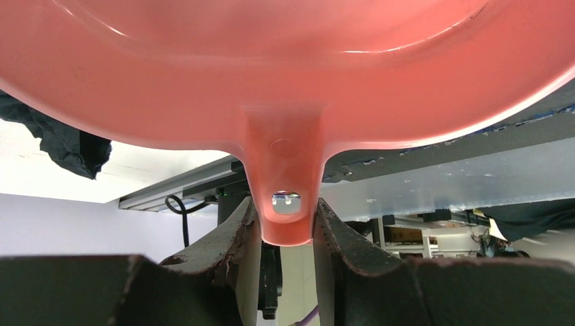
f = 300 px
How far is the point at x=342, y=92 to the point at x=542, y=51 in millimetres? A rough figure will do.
54 millimeters
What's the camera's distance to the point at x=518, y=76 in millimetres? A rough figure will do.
79 millimeters
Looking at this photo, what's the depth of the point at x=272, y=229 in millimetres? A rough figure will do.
124 millimeters
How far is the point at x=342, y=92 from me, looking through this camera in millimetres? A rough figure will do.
100 millimeters
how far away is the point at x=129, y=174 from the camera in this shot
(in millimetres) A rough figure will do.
306 millimeters
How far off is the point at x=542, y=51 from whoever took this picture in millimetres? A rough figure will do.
75 millimeters
